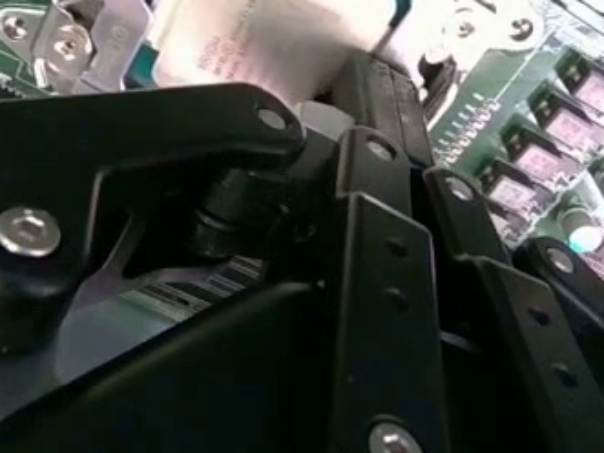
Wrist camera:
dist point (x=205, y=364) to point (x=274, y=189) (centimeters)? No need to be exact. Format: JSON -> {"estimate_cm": 4}
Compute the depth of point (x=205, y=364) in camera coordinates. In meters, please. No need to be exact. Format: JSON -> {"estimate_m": 0.08}
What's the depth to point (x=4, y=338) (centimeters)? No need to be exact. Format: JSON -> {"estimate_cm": 7}
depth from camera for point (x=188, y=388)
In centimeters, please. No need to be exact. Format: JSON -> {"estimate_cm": 7}
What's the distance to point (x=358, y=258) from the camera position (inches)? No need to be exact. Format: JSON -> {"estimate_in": 4}
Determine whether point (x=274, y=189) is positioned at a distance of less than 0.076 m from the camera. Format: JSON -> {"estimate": false}
